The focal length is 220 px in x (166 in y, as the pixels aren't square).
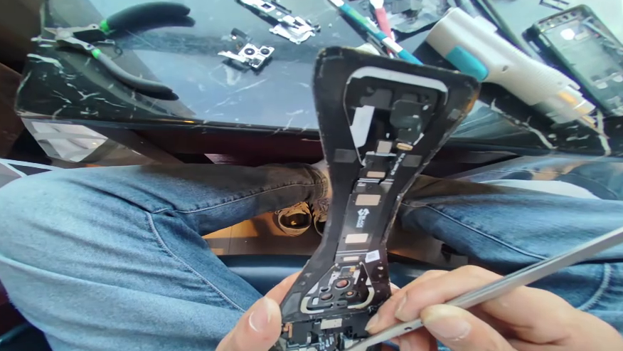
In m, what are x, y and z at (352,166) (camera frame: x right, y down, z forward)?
(0.017, -0.004, 0.097)

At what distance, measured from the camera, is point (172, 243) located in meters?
0.219

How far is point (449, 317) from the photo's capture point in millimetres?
92

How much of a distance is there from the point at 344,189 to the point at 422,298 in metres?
0.085

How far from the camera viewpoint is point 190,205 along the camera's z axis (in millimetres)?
255

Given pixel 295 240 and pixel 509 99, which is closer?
pixel 509 99

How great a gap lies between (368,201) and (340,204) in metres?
0.013

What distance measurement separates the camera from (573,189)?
1.234ft

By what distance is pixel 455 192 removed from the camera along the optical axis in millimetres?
341

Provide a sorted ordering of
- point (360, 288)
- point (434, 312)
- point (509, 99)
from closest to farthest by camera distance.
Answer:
point (434, 312) < point (360, 288) < point (509, 99)

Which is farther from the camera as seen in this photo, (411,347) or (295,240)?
(295,240)

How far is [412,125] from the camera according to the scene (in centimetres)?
8.4

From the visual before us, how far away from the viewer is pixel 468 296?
101mm

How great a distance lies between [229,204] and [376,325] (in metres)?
0.247

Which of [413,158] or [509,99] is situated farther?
[509,99]

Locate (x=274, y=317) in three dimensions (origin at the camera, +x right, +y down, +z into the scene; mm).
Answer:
(-18, 93, 96)

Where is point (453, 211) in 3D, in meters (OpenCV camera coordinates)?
(0.185, 0.064, 0.302)

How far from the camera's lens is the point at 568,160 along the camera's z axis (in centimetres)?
47.9

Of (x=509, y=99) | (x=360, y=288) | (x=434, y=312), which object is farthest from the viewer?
(x=509, y=99)

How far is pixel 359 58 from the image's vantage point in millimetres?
85

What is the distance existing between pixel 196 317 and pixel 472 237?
319 mm

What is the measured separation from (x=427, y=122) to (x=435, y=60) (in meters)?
0.194

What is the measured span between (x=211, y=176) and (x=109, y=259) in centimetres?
16.7
